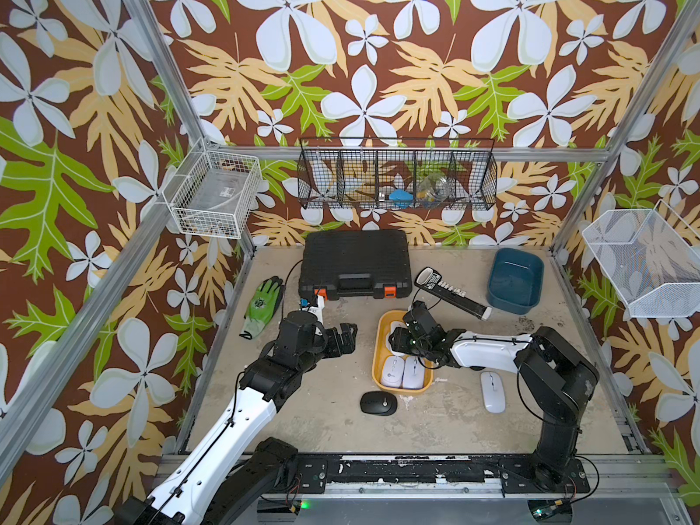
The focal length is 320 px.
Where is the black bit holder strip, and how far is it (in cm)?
(428, 278), 112.2 cm
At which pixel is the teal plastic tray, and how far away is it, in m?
(516, 275), 1.167 m
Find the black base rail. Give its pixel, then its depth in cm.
(359, 474), 76.6 cm
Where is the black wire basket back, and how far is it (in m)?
(346, 174), 0.994 m
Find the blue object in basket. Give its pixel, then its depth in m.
(402, 198), 0.957 m
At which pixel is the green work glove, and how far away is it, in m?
(268, 296), 1.064 m
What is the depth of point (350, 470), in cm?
76.8
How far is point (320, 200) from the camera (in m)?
1.108
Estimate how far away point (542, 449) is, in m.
0.633
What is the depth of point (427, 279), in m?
1.114
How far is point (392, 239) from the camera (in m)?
1.170
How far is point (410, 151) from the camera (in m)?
0.926
